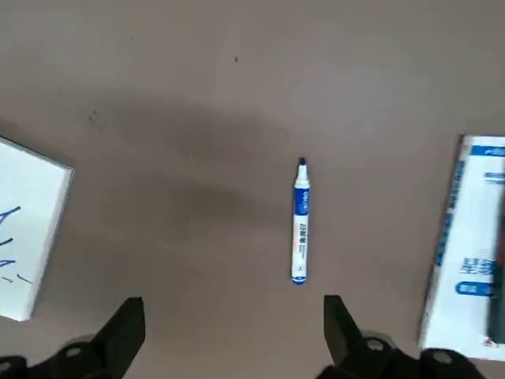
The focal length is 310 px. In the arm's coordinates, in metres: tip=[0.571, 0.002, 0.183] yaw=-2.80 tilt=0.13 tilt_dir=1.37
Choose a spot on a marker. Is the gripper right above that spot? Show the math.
Marker: pixel (302, 185)
Going straight down, the gripper lands at: (256, 205)
Error right in the picture: about 0.047 m
Error up in the picture: about 0.025 m
Picture right, in the arm's axes = (cos(yaw), sin(yaw)) = (cos(-2.80), sin(-2.80)) = (-0.942, -0.335)
Picture up, in the arm's axes = (-sin(yaw), cos(yaw)) = (0.335, -0.942)
Move = error right * picture right + error up * picture up = 0.047 * (-0.942, -0.335) + 0.025 * (0.335, -0.942) = (-0.036, -0.039) m
Target = tip + move = (0.571, 0.002) + (-0.036, -0.039) = (0.535, -0.037) m
Distance to move = sqrt((-0.036)^2 + (-0.039)^2) = 0.053 m
Lined up (within 0.02 m)? 0.053 >= 0.02, so no
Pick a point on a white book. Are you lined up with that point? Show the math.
White book: pixel (34, 181)
Going straight down, the gripper lands at: (256, 205)
Error right in the picture: about -0.241 m
Error up in the picture: about 0.026 m
Picture right, in the arm's axes = (cos(yaw), sin(yaw)) = (cos(-2.80), sin(-2.80)) = (-0.942, -0.335)
Picture up, in the arm's axes = (-sin(yaw), cos(yaw)) = (0.335, -0.942)
Move = error right * picture right + error up * picture up = -0.241 * (-0.942, -0.335) + 0.026 * (0.335, -0.942) = (0.236, 0.056) m
Target = tip + move = (0.571, 0.002) + (0.236, 0.056) = (0.807, 0.058) m
Distance to move = sqrt(0.236^2 + 0.056^2) = 0.243 m
Lined up (within 0.02 m)? 0.243 >= 0.02, so no
